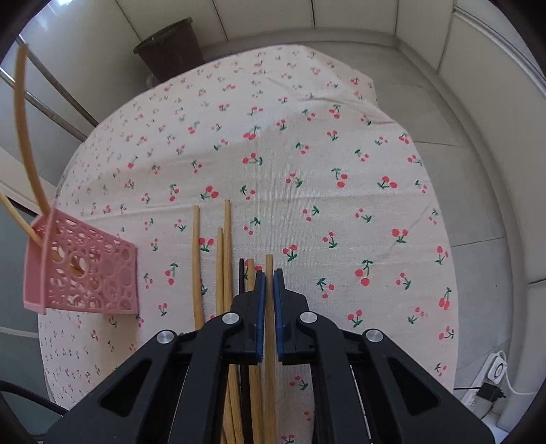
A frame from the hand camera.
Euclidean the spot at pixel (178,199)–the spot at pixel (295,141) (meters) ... 0.12
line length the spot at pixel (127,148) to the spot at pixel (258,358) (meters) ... 0.29
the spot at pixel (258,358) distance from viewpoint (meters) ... 0.06
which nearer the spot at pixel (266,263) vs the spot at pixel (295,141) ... spot at pixel (266,263)
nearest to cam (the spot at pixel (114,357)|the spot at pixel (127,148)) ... spot at pixel (114,357)
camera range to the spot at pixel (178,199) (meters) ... 0.18
